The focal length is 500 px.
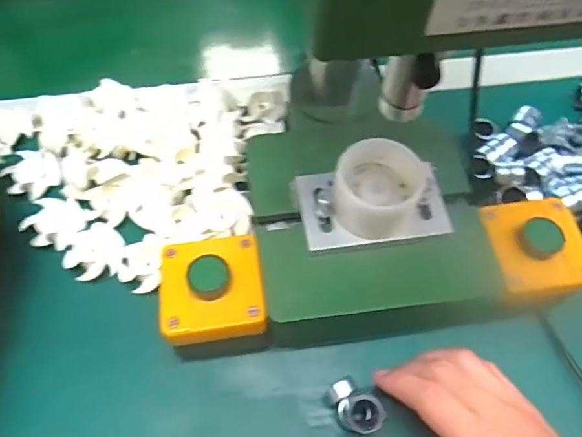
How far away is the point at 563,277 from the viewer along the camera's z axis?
339mm

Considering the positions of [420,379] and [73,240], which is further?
[73,240]

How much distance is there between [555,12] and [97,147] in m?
0.37

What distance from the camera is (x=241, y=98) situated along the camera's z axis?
46.5cm

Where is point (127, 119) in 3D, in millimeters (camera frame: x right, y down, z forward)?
(-142, -86, 435)

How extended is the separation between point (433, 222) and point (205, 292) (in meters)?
0.16

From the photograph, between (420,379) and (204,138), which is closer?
(420,379)

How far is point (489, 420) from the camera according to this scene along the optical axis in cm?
28.3

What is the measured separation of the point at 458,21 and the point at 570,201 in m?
0.30

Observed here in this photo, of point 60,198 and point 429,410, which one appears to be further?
point 60,198

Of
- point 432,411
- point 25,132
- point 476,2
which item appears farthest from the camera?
point 25,132

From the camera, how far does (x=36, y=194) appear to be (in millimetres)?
422

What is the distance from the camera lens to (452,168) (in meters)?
0.38

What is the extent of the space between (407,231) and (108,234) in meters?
0.23

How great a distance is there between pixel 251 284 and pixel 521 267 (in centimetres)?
18.5

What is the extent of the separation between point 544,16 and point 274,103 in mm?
336

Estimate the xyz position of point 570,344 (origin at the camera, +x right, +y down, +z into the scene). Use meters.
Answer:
(0.208, 0.094, 0.372)

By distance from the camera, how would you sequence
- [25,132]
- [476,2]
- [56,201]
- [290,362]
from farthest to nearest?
[25,132], [56,201], [290,362], [476,2]

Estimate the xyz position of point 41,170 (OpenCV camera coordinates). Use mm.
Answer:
(-214, -41, 429)

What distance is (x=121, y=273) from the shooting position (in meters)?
0.39

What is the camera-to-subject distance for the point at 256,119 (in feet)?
1.50

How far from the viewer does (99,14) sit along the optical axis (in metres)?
0.92

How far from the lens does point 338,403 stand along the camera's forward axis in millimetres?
339
